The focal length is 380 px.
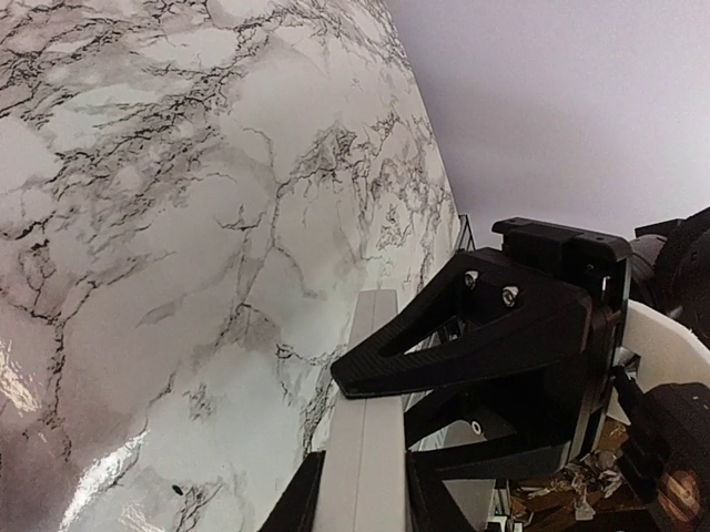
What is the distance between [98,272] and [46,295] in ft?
0.073

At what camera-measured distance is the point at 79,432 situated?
93 mm

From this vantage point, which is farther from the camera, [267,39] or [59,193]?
[267,39]

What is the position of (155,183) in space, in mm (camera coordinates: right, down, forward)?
(-86, -38, 137)

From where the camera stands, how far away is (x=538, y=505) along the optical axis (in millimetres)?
2596

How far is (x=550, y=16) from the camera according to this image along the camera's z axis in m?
0.442

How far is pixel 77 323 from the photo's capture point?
0.331ft

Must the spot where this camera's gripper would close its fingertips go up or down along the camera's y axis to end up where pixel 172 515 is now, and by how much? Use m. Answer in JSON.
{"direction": "down", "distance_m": 0.044}

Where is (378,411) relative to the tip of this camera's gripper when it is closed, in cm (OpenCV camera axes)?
(0.3, -1.6, 0.2)

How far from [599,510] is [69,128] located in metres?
3.979

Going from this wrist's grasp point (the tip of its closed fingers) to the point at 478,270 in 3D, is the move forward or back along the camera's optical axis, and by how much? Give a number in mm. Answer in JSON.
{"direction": "forward", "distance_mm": 41}

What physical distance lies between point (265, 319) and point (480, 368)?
0.118 meters

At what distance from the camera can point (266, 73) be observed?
0.210m

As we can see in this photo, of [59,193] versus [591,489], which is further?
[591,489]

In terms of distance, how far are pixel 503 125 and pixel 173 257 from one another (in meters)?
0.575

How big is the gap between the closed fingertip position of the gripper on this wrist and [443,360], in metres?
0.037

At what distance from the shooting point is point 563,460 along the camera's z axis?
11.9 centimetres

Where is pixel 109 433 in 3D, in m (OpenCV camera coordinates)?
(-0.089, 0.056, 0.103)

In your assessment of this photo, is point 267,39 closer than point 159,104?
No

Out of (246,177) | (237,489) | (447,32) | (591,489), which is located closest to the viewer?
(237,489)

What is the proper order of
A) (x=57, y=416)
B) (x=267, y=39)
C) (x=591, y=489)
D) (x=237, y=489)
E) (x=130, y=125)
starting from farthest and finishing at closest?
(x=591, y=489) > (x=267, y=39) > (x=237, y=489) > (x=130, y=125) > (x=57, y=416)

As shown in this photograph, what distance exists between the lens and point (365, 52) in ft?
1.196

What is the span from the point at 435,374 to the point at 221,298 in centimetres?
10.6

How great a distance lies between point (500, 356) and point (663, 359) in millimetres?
62

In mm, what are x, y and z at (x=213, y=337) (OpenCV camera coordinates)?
(-65, 28, 155)

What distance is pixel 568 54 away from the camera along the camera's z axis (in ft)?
1.523

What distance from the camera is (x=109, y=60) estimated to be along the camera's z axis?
11.5cm
